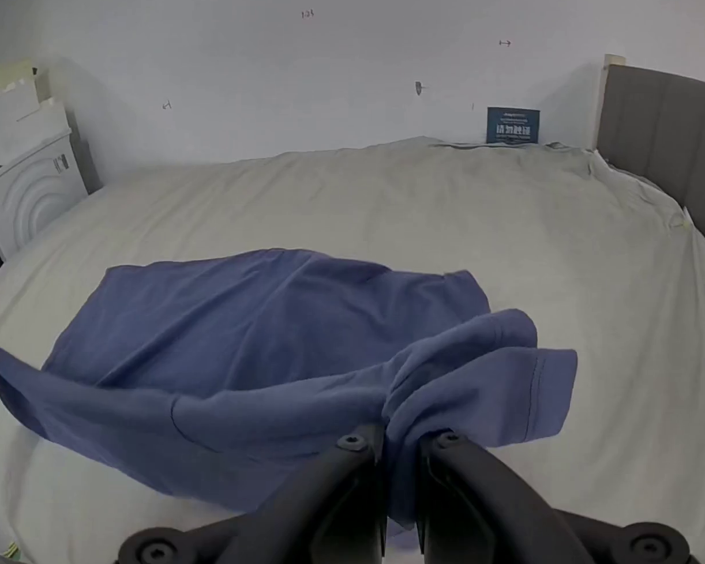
Q: Could you work out the distance between pixel (240, 319) and pixel (621, 355)?
[A] 135 inches
[B] 68 inches
[C] 18 inches
[D] 35 inches
A: C
Q: Could you work out the distance between pixel (401, 138) and pixel (257, 207)?
[A] 5 inches
[B] 23 inches
[C] 48 inches
[D] 11 inches
A: B
Q: Which one is deeper in the image, pixel (308, 112) or pixel (621, 355)?
[A] pixel (621, 355)
[B] pixel (308, 112)
A: B
Q: Pixel (352, 323) or pixel (206, 282), which one's closer?
[A] pixel (206, 282)
[B] pixel (352, 323)
A: B
Q: Compute the depth of pixel (240, 319) in camera coordinates.
[A] 16 inches
[B] 76 inches
[C] 35 inches
[D] 7 inches
A: A
Q: Distance of pixel (257, 207) from the lens?
[A] 43 inches
[B] 27 inches
[C] 69 inches
A: B
Q: Estimate the distance between the camera and pixel (401, 138).
[A] 111 inches
[B] 40 inches
[C] 67 inches
[D] 185 inches
A: B
Q: I'm wondering how far pixel (308, 112) is from pixel (206, 282).
[A] 31 inches
[B] 136 inches
[C] 15 inches
[D] 65 inches
A: A
